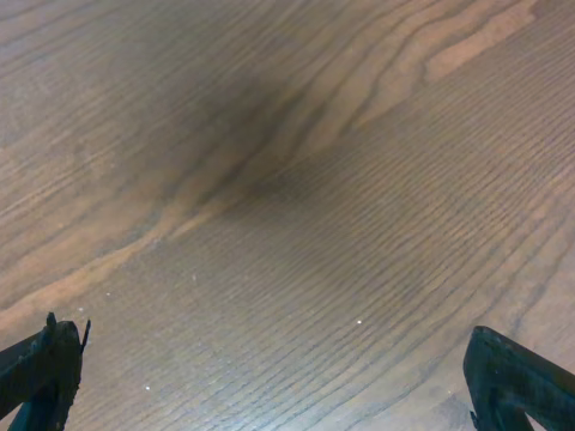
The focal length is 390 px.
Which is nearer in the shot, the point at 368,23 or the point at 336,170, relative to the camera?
the point at 336,170

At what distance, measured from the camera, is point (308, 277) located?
263 mm

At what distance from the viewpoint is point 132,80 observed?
299mm

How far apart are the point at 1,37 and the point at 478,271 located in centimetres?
41.1

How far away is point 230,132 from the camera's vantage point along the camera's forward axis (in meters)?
0.287

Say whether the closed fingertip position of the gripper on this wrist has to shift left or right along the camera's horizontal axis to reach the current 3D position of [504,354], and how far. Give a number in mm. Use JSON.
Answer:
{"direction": "right", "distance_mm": 49}

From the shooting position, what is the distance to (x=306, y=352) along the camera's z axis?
9.93 inches

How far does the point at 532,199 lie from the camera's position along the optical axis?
273 millimetres

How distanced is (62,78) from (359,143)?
9.40 inches

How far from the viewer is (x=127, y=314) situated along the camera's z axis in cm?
25.8

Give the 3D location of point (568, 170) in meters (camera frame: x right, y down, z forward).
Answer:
(0.196, -0.031, 0.277)

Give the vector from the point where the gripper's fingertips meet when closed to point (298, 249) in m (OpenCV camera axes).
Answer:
(0.012, -0.011, 0.172)

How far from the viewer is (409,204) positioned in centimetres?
27.3

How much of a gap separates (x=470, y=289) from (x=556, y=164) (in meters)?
0.110

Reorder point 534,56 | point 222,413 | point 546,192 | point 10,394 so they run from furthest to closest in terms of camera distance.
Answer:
1. point 534,56
2. point 546,192
3. point 222,413
4. point 10,394

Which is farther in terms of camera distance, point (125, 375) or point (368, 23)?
point (368, 23)

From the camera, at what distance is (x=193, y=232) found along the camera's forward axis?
0.271 m

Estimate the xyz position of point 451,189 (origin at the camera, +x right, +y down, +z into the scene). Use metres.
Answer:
(0.114, -0.018, 0.275)

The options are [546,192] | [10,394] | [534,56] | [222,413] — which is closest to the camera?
[10,394]

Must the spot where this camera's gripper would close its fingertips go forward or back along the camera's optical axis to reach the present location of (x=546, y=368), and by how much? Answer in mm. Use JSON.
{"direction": "back", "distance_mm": 21}

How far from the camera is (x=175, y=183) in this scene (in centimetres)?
27.9

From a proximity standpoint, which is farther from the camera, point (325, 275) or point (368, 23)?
point (368, 23)

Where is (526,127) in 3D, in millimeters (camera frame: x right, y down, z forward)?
(172, -63, 285)

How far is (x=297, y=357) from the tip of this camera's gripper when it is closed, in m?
0.167

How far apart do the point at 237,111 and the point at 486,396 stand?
24.9 cm

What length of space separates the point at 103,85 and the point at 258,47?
0.125 m

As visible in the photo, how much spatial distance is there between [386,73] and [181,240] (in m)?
0.196
